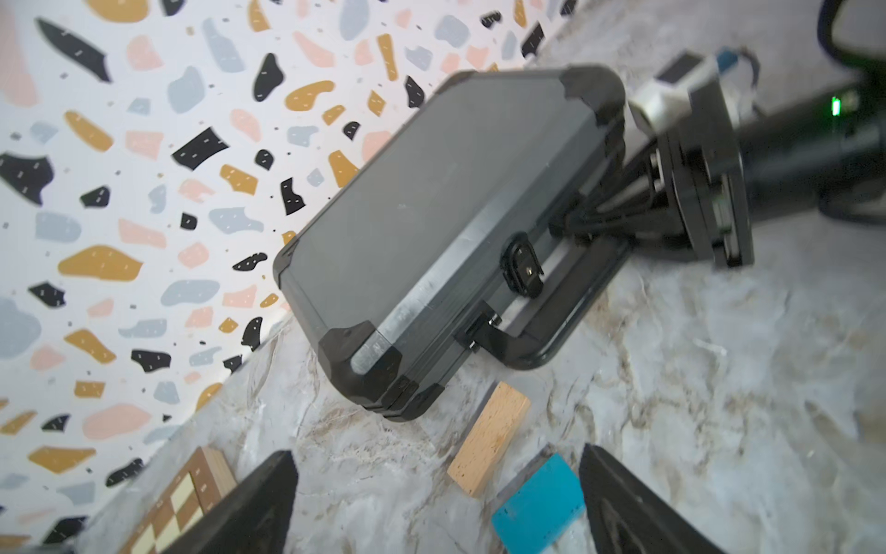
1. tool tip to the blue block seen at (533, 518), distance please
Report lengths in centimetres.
13.8 centimeters
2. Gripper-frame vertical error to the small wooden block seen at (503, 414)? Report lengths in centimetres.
9.3 centimeters down
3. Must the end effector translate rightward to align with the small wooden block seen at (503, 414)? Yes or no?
yes
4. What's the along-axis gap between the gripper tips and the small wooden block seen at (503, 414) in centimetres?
10.4 centimeters
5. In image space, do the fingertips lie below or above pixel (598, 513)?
above
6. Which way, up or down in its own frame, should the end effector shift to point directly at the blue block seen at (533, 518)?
down
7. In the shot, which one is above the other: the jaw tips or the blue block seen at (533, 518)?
the jaw tips
